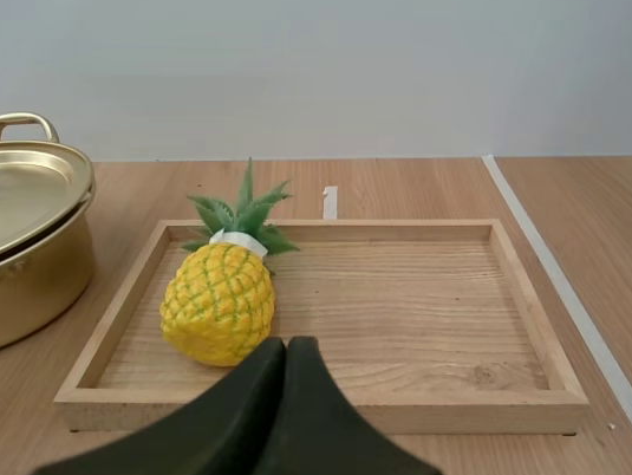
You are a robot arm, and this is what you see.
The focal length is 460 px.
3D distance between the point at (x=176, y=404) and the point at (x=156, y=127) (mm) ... 329
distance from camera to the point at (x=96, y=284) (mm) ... 340
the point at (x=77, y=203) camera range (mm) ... 286
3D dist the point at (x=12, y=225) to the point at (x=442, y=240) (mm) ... 283
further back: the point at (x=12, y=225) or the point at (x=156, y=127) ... point at (x=156, y=127)
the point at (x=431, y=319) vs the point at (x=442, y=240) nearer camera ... point at (x=431, y=319)
